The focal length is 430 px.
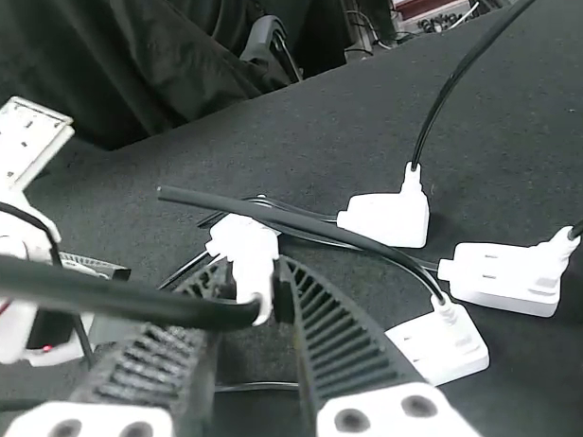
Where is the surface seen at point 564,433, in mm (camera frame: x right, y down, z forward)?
(116, 91, 183)

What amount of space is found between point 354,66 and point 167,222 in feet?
0.71

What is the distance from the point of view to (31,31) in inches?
14.75

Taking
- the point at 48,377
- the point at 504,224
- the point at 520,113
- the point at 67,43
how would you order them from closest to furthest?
the point at 504,224 → the point at 520,113 → the point at 48,377 → the point at 67,43

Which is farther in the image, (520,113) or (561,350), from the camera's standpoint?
(520,113)

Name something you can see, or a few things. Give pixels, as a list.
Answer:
- white two-prong plug (245, 247)

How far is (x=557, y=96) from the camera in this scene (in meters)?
0.28

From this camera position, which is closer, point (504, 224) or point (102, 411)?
point (102, 411)

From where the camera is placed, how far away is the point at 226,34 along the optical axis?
0.54m

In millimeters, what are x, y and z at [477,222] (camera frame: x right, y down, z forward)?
(109, 2, 255)

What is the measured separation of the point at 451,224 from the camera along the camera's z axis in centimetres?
26.1

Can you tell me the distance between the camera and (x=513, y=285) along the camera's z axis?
205 mm

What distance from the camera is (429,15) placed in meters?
1.32

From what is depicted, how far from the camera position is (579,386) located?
19.1 centimetres

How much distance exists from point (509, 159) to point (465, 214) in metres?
0.05

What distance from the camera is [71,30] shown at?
0.38 metres

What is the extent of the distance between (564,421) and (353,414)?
0.16 meters

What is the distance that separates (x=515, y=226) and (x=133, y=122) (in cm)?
37.5
